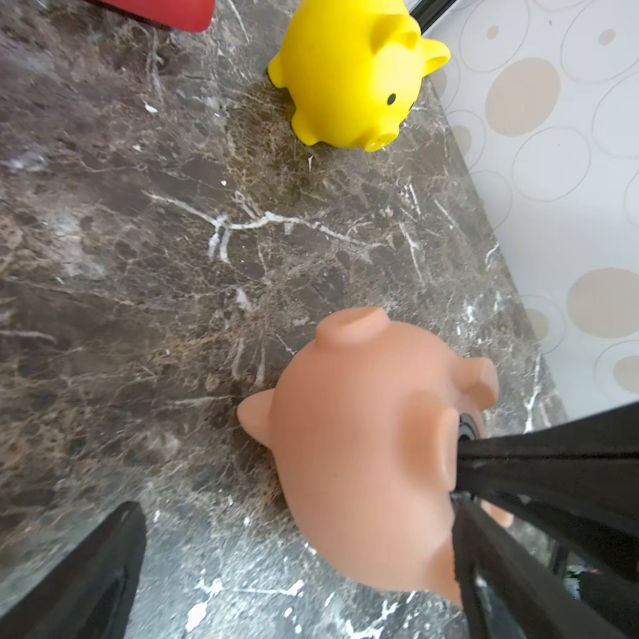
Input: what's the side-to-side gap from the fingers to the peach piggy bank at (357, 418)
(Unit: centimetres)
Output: 2.4 cm to the right.
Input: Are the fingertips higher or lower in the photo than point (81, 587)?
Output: Higher.
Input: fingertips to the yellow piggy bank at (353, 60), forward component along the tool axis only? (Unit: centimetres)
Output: 23.8 cm.
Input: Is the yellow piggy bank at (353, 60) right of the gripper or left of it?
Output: Right.
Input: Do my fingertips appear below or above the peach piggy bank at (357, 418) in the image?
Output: Below.
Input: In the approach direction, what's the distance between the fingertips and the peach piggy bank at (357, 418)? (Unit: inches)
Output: 1.8 in.
